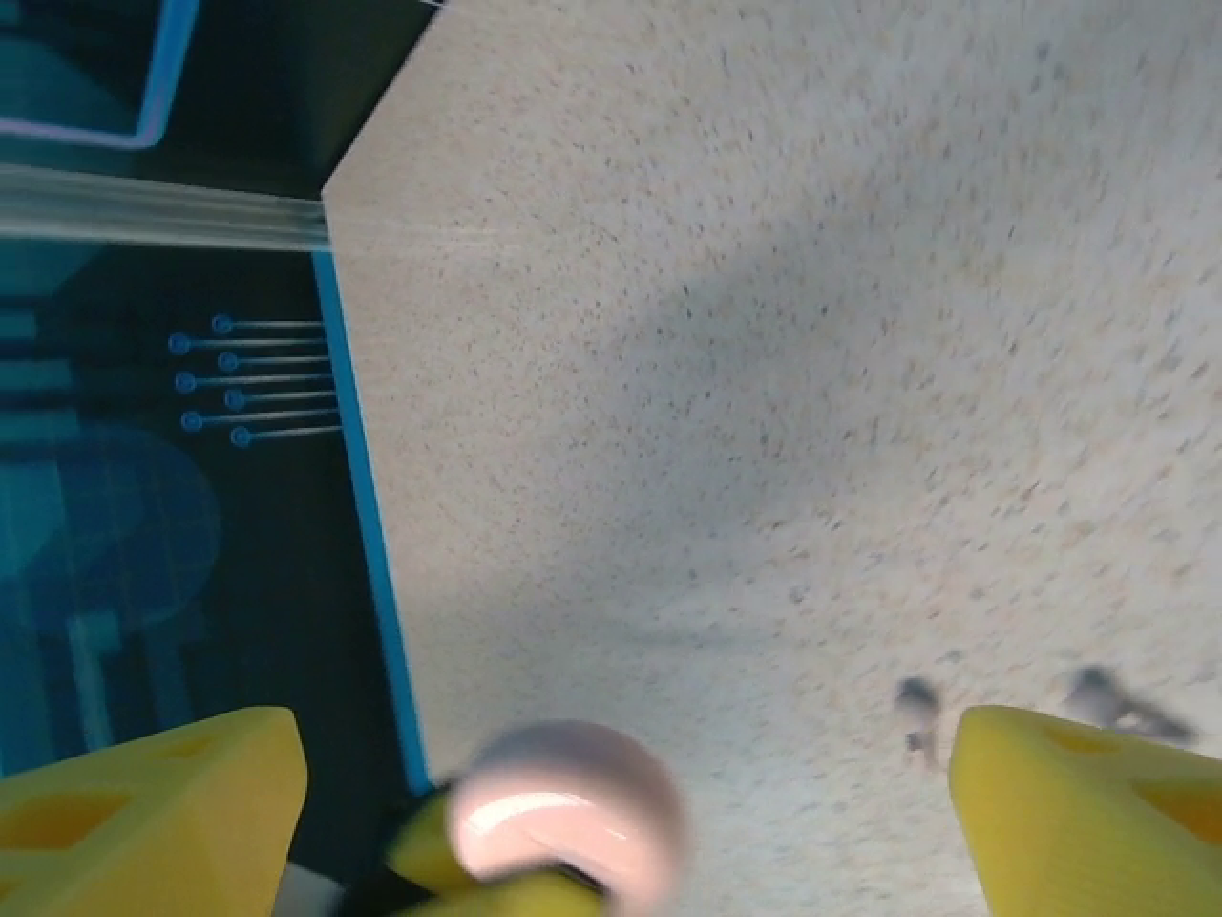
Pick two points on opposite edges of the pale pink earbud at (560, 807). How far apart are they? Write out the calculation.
True size: about 4.8 cm
Edge pixels: (458, 780), (685, 840)
Size in pixels = sqrt((685 - 458)^2 + (840 - 780)^2) = 235 px
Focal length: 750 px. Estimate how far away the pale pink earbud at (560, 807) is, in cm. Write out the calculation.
Depth = focal length * true size / size in pixels = 750 * 4.8 / 235 = 15.3 cm
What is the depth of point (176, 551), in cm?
65.4
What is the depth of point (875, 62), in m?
0.277
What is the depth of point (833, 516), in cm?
31.4
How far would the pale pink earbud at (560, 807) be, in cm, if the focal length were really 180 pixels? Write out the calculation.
Depth = focal length * true size / size in pixels = 180 * 4.8 / 235 = 3.7 cm
